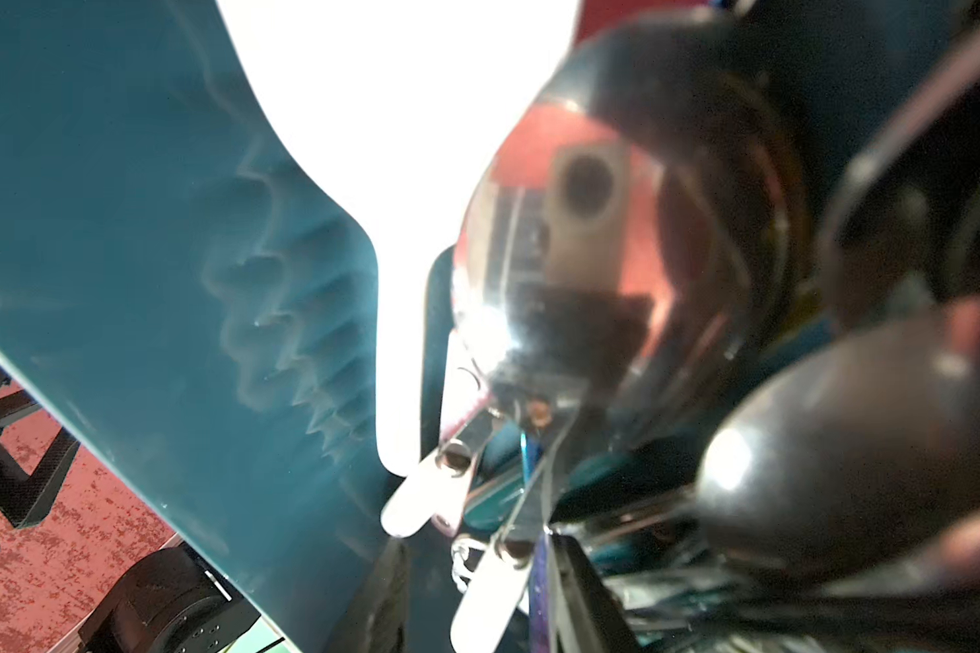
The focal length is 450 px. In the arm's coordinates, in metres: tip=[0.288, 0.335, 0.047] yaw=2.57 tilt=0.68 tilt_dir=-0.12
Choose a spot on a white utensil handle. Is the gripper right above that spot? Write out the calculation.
White utensil handle: pixel (483, 615)
Going straight down, the gripper lands at: (496, 539)
Offset right in the image ≈ 0.001 m
Offset up in the image ≈ -0.029 m
Image right, in the arm's axes = (cos(yaw), sin(yaw)) = (cos(2.57), sin(2.57)) = (-0.841, 0.541)
Image up, in the arm's axes = (-sin(yaw), cos(yaw)) = (-0.541, -0.841)
Move = offset right × image right + offset up × image up = 0.001 × (-0.841, 0.541) + (-0.029) × (-0.541, -0.841) = (0.015, 0.025) m
Goal = tip + move = (0.288, 0.335) + (0.015, 0.025) = (0.303, 0.360) m
Length of the move = √(0.015² + 0.025²) = 0.029 m
Lined up (within 0.02 m)? 0.029 ≥ 0.02, so no
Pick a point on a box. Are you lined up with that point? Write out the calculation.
Box: pixel (57, 199)
Going straight down, the gripper lands at: (496, 539)
Offset right in the image ≈ -0.050 m
Offset up in the image ≈ 0.074 m
Image right, in the arm's axes = (cos(yaw), sin(yaw)) = (cos(2.57), sin(2.57)) = (-0.841, 0.541)
Image up, in the arm's axes = (-sin(yaw), cos(yaw)) = (-0.541, -0.841)
Move = offset right × image right + offset up × image up = -0.050 × (-0.841, 0.541) + 0.074 × (-0.541, -0.841) = (0.002, -0.089) m
Goal = tip + move = (0.288, 0.335) + (0.002, -0.089) = (0.290, 0.246) m
Length of the move = √(0.002² + (-0.089)²) = 0.089 m
Lined up (within 0.02 m)? 0.089 ≥ 0.02, so no
